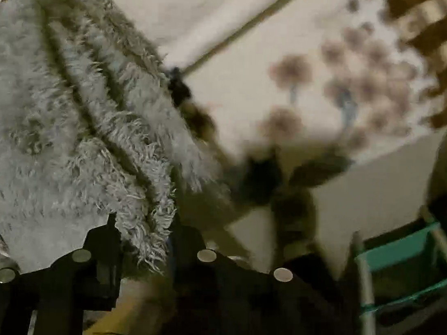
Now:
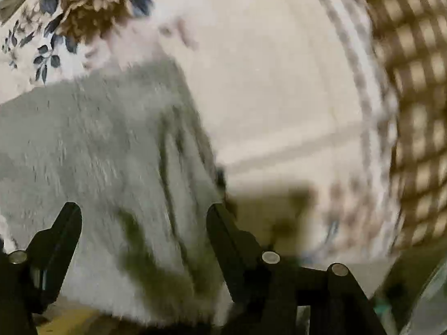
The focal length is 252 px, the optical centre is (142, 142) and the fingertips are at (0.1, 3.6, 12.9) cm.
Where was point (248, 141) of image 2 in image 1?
[195, 29]
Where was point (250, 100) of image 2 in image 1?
out of view
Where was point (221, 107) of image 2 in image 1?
[152, 3]
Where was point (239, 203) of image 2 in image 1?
[213, 110]
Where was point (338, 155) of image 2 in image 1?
[313, 3]
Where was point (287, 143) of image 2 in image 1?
[240, 10]
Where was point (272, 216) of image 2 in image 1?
[261, 113]
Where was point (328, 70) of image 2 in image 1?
out of view
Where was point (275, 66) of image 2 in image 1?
out of view
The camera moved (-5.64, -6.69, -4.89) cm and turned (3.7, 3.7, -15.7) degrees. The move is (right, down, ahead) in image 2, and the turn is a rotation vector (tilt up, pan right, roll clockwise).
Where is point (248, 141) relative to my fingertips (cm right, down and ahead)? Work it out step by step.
Same point in image 1: (195, 29)
Lens distortion: too large to triangulate
Depth by eye ~ 23.6 cm
Right of the camera ~ 10.6 cm
Down from the camera ~ -0.1 cm
From the fingertips = (right, down, depth) - fingertips = (10.6, -0.1, 23.6) - (0.1, 3.6, 12.9) = (10.5, -3.7, 10.7) cm
Between the fingers? no
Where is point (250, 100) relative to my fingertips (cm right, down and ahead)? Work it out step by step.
Same point in image 1: out of view, so can't triangulate
Depth by eye ~ 22.8 cm
Right of the camera ~ 10.7 cm
Down from the camera ~ -4.1 cm
From the fingertips = (right, down, depth) - fingertips = (10.7, -4.1, 22.8) - (0.1, 3.6, 12.9) = (10.6, -7.7, 9.9) cm
Between the fingers? no
